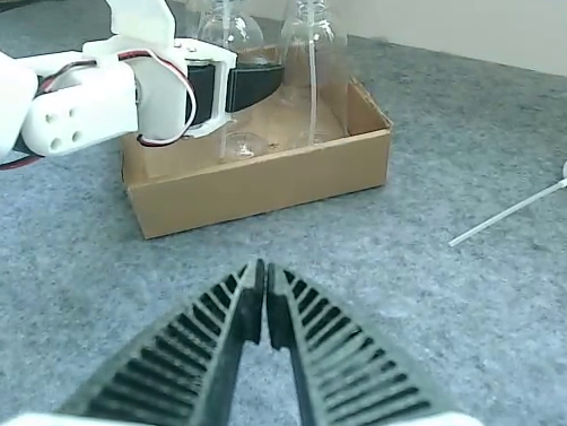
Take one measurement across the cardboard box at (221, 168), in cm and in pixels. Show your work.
Physical span: about 15.3 cm
Endpoints: (127, 191), (389, 128)
Span in pixels = sqrt((389 - 127)^2 + (191 - 128)^2) = 269 px
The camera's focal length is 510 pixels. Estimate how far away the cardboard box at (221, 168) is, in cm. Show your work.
Depth = focal length * physical span / span in pixels = 510 * 15.3 / 269 = 29.0 cm
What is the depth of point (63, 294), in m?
0.268
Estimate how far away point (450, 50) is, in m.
0.467
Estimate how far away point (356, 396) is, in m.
0.084
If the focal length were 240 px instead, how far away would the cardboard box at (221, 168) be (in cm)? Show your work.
Depth = focal length * physical span / span in pixels = 240 * 15.3 / 269 = 13.7 cm
